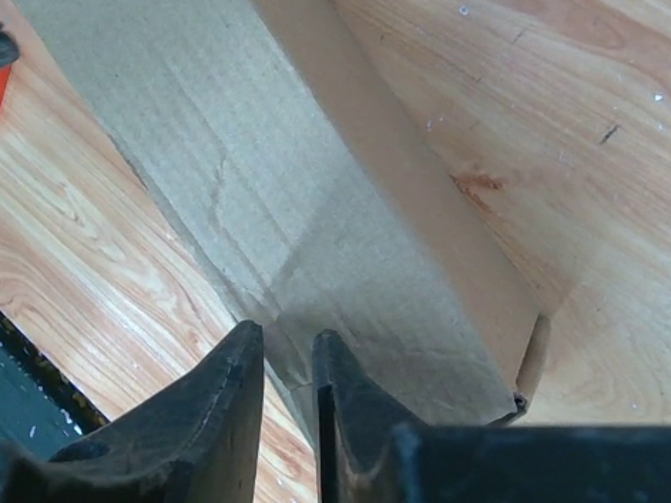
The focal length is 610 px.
pixel column 254, row 309 vs pixel column 389, row 398 nearer - Pixel column 389, row 398
straight-line distance pixel column 346, row 331 to pixel column 426, row 388 - 2 centimetres
pixel column 593, row 96 distance from lens - 20 centimetres
range to pixel column 426, row 388 - 14 centimetres
